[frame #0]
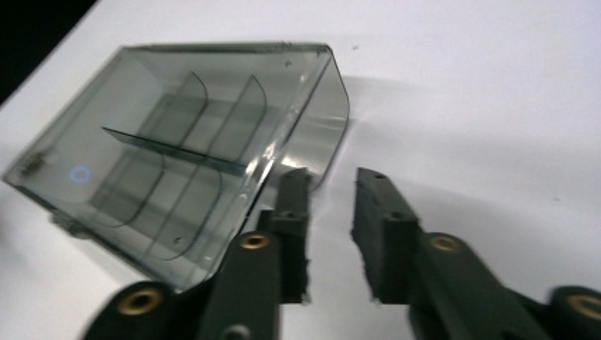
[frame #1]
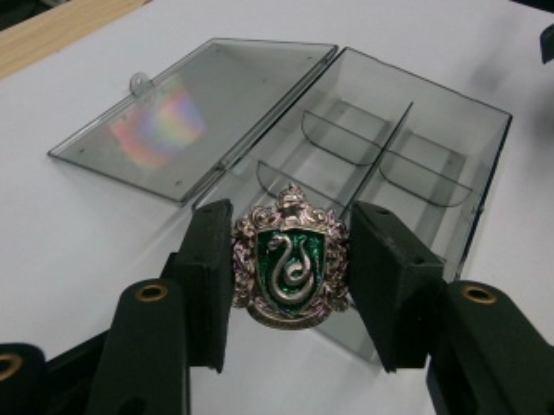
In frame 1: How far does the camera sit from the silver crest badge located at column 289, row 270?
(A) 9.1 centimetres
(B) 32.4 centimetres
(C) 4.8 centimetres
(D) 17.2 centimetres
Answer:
A
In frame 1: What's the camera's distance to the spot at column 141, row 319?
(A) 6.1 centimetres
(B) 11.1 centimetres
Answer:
A
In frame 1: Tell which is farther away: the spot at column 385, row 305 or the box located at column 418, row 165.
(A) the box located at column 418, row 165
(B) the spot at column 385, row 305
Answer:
A
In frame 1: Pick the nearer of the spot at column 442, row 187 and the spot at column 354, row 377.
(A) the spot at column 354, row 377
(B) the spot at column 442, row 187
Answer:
A
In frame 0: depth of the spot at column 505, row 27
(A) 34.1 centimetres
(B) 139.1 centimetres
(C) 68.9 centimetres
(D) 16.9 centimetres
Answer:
D
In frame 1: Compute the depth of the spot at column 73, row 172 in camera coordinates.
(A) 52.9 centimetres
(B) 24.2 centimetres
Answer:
B
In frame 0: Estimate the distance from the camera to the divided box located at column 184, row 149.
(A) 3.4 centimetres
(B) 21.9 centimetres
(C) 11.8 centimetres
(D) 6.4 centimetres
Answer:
B
